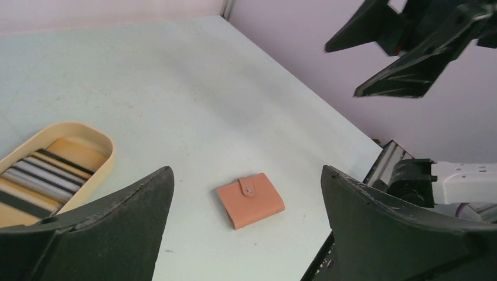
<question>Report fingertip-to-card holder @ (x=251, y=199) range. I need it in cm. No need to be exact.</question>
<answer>29</answer>
